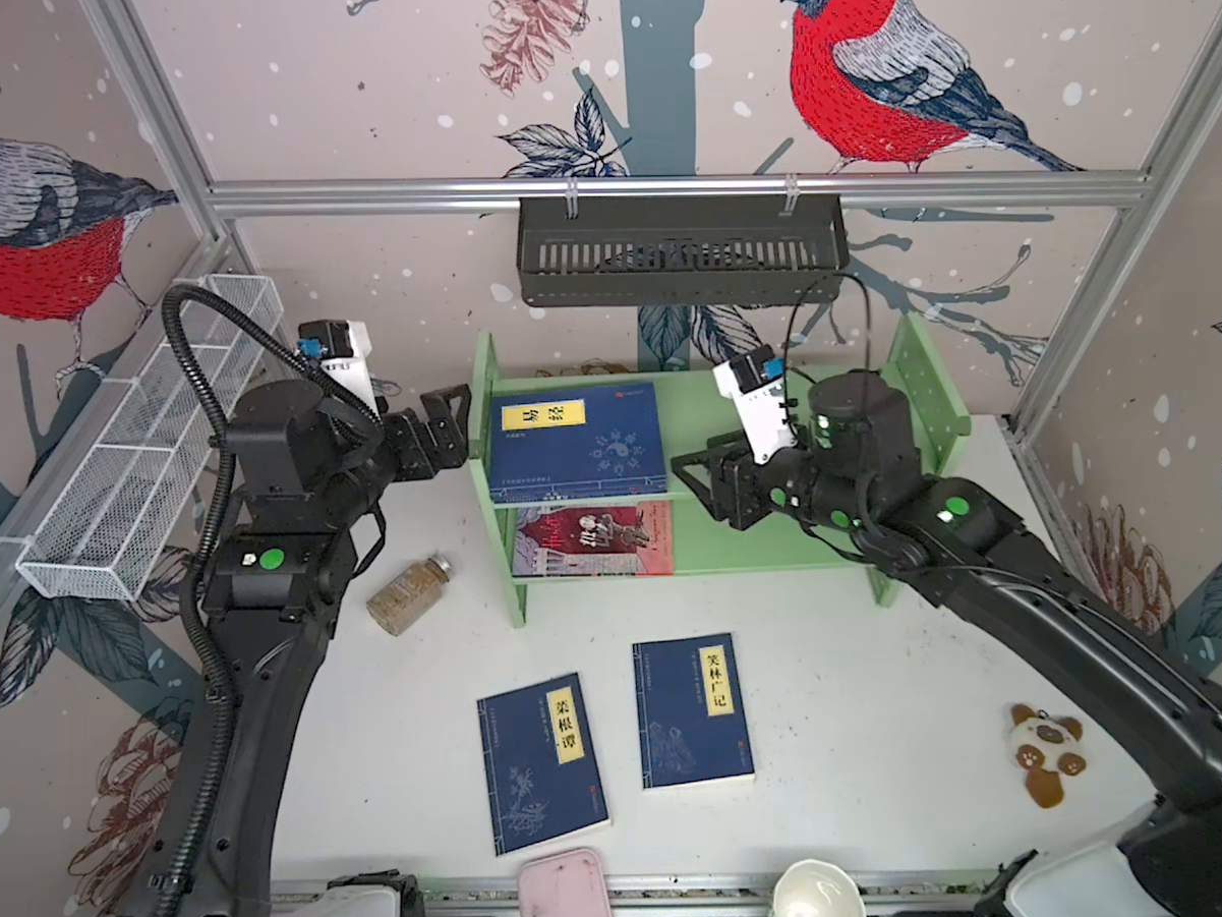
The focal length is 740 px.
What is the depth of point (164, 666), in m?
0.880
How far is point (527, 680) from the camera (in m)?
0.948
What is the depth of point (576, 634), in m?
0.979
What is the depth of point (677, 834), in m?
0.826
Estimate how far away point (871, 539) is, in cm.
52.9
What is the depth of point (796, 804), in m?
0.848
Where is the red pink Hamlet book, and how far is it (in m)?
(569, 539), 0.925 m
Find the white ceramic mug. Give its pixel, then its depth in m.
(818, 912), 0.758 m
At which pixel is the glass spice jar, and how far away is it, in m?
(395, 606), 0.959 m
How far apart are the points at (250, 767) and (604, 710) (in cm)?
53.6
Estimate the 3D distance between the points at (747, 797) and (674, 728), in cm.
11.3
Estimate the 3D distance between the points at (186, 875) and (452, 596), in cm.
63.8
